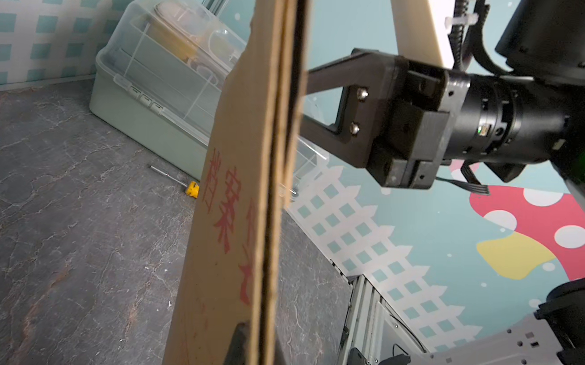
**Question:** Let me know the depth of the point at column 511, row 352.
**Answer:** I'd estimate 16.8 in.

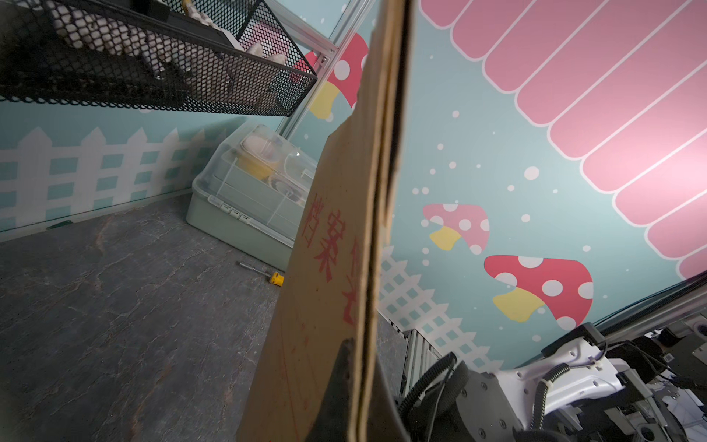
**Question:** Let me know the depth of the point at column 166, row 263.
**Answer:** I'd estimate 18.3 in.

